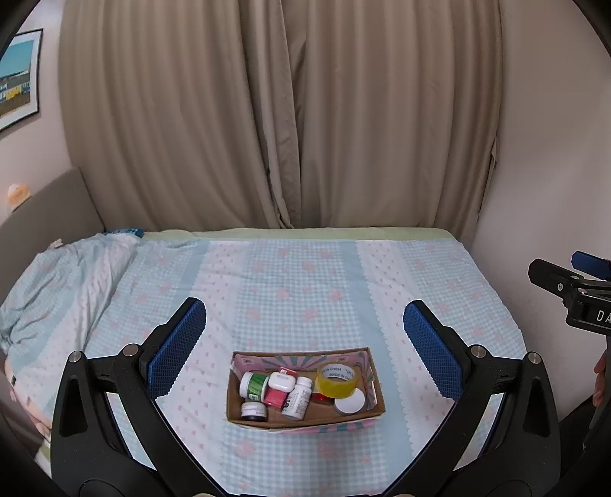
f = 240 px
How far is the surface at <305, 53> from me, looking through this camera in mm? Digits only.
659
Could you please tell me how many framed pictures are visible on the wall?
One framed picture.
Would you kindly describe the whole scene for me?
The view shows a bedroom with a bed covered in pale blue and pink patterned bedding, in front of long, closed beige curtains. An open box of small containers and a roll of yellow tape sits on the bed, between two black gripper fingers with blue pads. A grey headboard and a framed picture are on the left, with a plain pale wall on the right.
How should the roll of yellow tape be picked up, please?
Grip it gently by its rim and lift straight up.
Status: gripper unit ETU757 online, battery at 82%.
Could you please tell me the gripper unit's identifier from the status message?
The gripper unit's identifier is ETU757.
